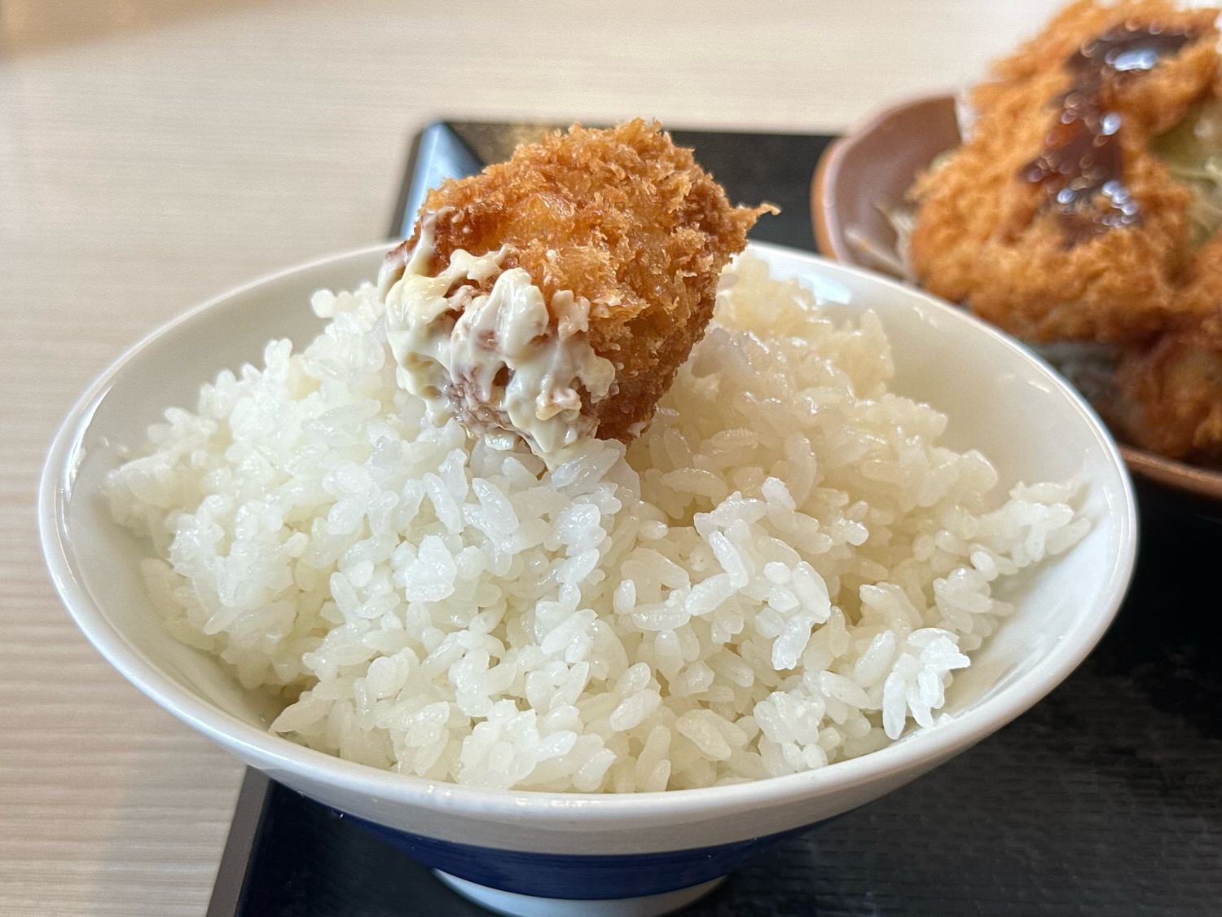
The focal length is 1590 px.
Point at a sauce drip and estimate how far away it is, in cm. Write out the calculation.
Pixel: (1094, 134)
Opposite edges: (1065, 244), (1131, 26)
Apparent size = √((1131 − 1065)² + (244 − 26)²) = 228 px
True size ≈ 3.9 cm
Depth = focal length × true size / apparent size = 1590 × 3.9 / 228 = 27.2 cm
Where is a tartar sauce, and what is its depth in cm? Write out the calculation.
Pixel: (493, 349)
Opposite edges: (385, 266), (595, 427)
Apparent size = √((595 − 385)² + (427 − 266)²) = 265 px
True size ≈ 3.0 cm
Depth = focal length × true size / apparent size = 1590 × 3.0 / 265 = 18.0 cm
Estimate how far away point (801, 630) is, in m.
0.187
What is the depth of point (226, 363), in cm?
23.7
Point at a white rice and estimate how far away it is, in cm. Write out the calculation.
Pixel: (584, 559)
Opposite edges: (115, 515), (1068, 544)
Apparent size = √((1068 − 115)² + (544 − 515)²) = 953 px
True size ≈ 11.6 cm
Depth = focal length × true size / apparent size = 1590 × 11.6 / 953 = 19.4 cm
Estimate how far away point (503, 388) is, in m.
0.181
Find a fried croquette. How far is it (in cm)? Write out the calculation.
Pixel: (586, 266)
Opposite edges: (442, 381), (710, 178)
Apparent size = √((710 − 442)² + (381 − 178)²) = 336 px
True size ≈ 4.0 cm
Depth = focal length × true size / apparent size = 1590 × 4.0 / 336 = 18.9 cm
